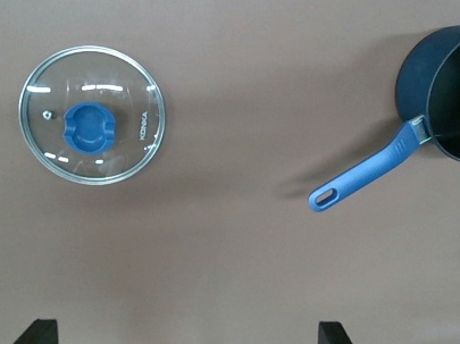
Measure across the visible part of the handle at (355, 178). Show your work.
Real size ≈ 16.8 cm
Endpoints: (314, 209), (424, 127)
Size in the image = √((424 − 314)² + (209 − 127)²) = 137 px
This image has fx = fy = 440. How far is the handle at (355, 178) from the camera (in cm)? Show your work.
Distance = focal length × real size ÷ size in the image = 440 × 16.8 ÷ 137 = 54.0 cm
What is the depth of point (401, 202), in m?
0.65
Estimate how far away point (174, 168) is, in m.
0.58
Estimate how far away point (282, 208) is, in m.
0.63
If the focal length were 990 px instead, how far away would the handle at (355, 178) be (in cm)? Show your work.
Distance = focal length × real size ÷ size in the image = 990 × 16.8 ÷ 137 = 121.4 cm
